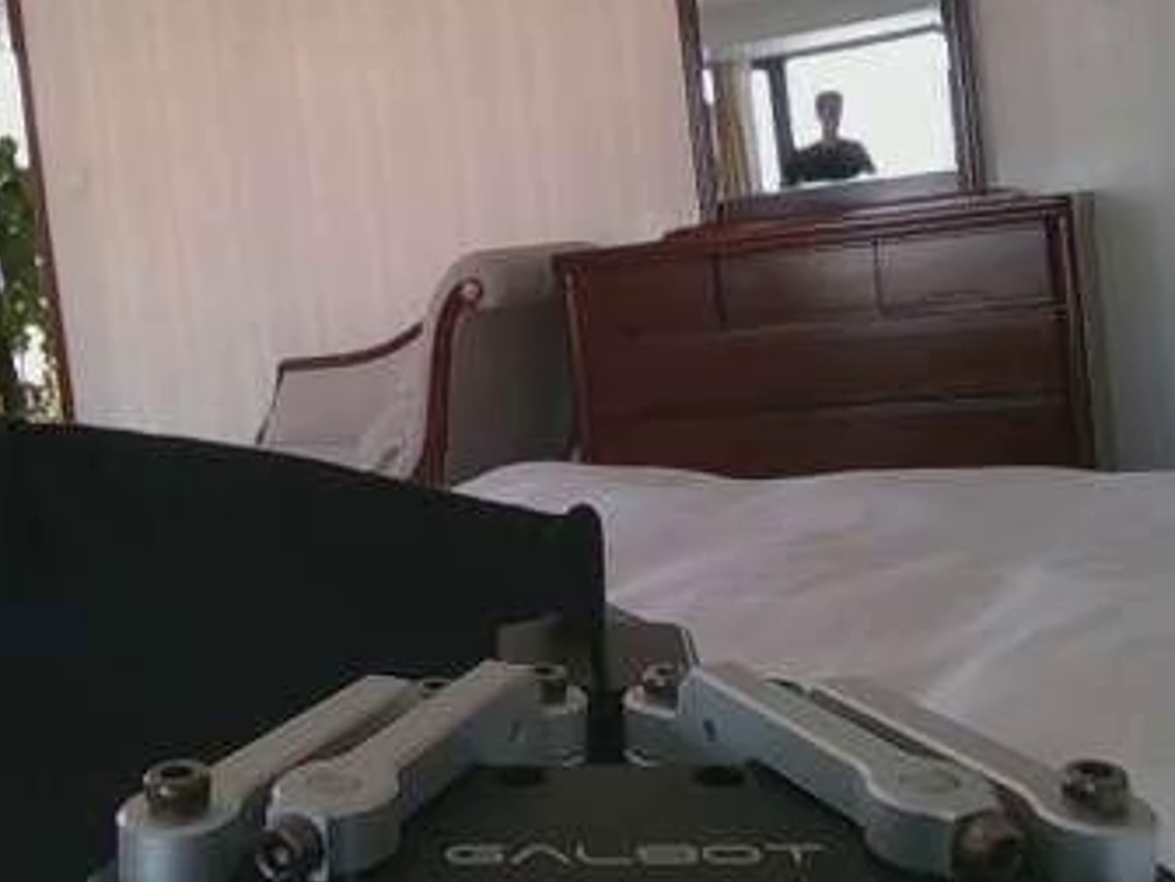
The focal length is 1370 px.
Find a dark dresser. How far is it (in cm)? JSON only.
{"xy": [910, 337], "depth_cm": 289.2}
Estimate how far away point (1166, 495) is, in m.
1.222
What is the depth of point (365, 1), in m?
3.989
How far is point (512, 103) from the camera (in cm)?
380.3
